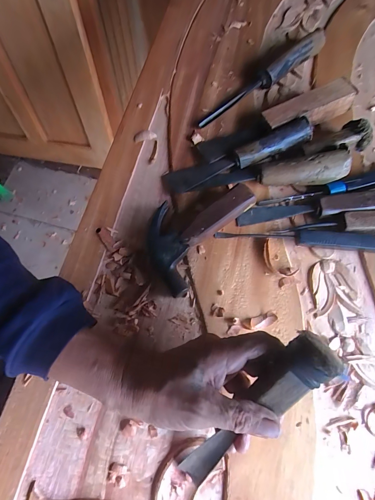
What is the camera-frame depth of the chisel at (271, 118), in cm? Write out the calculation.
Opposite edges: (201, 154), (357, 90)
Actual size parallel to the image plane ≈ 23.1 cm
Size in pixels = √((357 - 201)² + (154 - 90)²) = 169 px
Focal length ≈ 280 px
Depth = focal length × actual size / size in pixels = 280 × 23.1 / 169 = 38.3 cm
